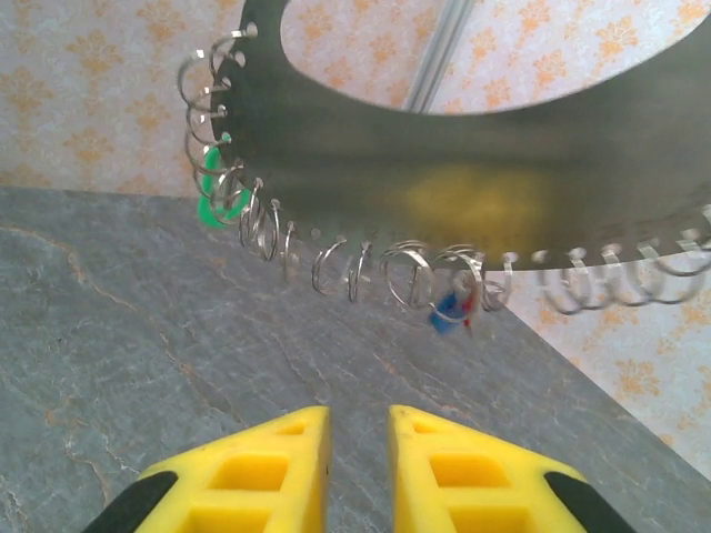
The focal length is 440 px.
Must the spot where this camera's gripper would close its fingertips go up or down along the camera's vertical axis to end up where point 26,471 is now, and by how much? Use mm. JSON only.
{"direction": "down", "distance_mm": 96}

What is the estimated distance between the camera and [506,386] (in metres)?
0.525

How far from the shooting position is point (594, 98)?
11.7cm

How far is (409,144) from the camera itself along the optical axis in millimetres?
135

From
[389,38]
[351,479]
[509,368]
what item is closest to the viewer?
[351,479]

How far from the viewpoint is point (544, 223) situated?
0.133 m

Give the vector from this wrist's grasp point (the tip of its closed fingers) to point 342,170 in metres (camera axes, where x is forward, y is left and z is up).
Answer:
(0.051, 0.006, 0.066)

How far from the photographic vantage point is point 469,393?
0.489 m

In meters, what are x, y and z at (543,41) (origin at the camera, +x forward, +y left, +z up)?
(0.673, -0.287, 0.346)

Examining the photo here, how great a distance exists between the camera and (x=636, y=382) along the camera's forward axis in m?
0.582

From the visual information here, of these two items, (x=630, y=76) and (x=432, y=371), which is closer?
(x=630, y=76)

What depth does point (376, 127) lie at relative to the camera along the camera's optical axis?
0.447 feet

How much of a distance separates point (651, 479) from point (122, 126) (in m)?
0.795

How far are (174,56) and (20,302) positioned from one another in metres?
0.385

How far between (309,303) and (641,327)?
0.441m

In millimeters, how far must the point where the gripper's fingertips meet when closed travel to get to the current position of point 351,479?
289

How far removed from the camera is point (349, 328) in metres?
0.515

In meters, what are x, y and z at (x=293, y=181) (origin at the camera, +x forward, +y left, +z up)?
(0.151, 0.023, 0.028)

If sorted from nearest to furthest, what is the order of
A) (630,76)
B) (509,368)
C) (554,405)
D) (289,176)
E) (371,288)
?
1. (630,76)
2. (289,176)
3. (554,405)
4. (509,368)
5. (371,288)

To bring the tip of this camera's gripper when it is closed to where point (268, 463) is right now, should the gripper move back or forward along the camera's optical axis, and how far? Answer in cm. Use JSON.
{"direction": "back", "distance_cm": 2.1}

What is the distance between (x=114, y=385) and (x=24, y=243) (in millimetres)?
214

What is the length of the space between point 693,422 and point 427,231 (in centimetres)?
58.9

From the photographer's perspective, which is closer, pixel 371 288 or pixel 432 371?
pixel 432 371

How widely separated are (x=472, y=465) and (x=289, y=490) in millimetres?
31

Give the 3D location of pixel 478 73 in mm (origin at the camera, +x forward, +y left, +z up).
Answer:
(768, -210, 336)

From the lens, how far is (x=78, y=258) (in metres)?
0.452

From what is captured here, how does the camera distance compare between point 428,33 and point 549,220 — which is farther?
point 428,33
